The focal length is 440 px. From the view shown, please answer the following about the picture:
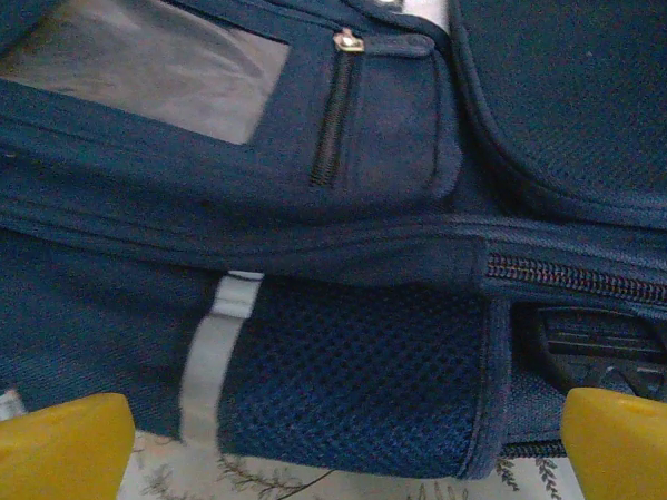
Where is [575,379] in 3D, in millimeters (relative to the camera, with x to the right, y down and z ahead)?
(61, 32, 107)

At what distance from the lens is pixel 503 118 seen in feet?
0.459

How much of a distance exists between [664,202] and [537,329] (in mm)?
47

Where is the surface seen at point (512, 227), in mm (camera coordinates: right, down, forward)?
(48, -6, 116)

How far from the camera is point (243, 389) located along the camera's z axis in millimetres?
110

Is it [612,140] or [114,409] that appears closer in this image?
[114,409]

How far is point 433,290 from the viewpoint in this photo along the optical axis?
120mm

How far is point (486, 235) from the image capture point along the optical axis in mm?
116

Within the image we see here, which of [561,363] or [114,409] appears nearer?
[114,409]

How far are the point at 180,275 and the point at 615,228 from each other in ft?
0.396

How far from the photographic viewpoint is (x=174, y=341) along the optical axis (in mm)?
116

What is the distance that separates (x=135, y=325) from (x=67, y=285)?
2.3 cm

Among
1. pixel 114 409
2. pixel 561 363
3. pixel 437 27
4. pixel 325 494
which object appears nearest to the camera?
pixel 114 409

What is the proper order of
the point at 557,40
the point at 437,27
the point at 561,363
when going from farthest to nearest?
the point at 437,27
the point at 557,40
the point at 561,363

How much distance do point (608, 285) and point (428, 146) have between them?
67 millimetres

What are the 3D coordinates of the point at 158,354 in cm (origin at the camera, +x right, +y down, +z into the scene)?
(-4.7, 2.8, 11.6)

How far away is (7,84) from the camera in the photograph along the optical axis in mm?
121

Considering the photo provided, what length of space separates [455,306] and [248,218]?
0.204 feet

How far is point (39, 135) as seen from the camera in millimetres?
117

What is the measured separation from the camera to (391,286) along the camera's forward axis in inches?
4.72

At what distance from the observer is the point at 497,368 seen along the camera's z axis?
0.360 feet

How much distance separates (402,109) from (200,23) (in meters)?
0.091

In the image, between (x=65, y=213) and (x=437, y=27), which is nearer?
(x=65, y=213)
